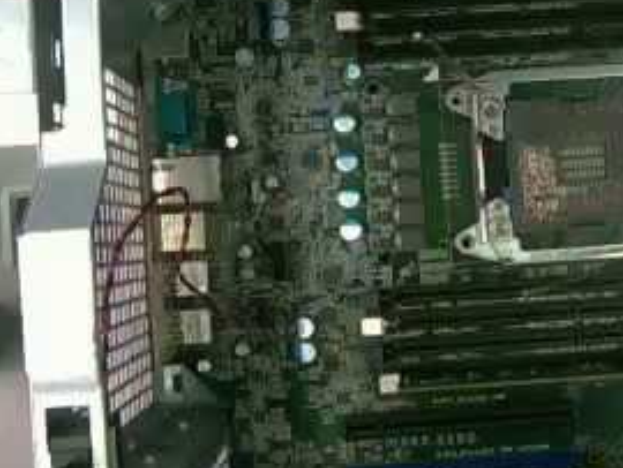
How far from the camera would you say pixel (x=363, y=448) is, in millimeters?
Roughly 357 millimeters from the viewpoint.
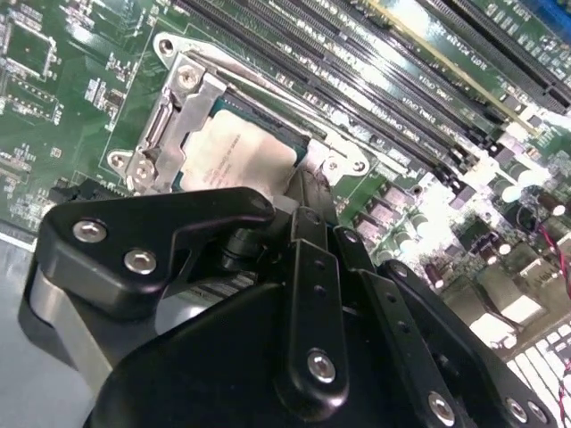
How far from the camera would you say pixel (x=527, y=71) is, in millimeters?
Roughly 135 millimeters from the viewpoint.
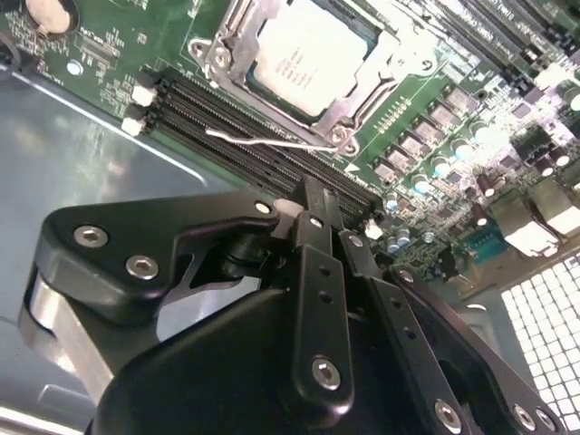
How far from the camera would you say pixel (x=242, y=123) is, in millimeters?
Roughly 201 millimeters from the viewpoint.
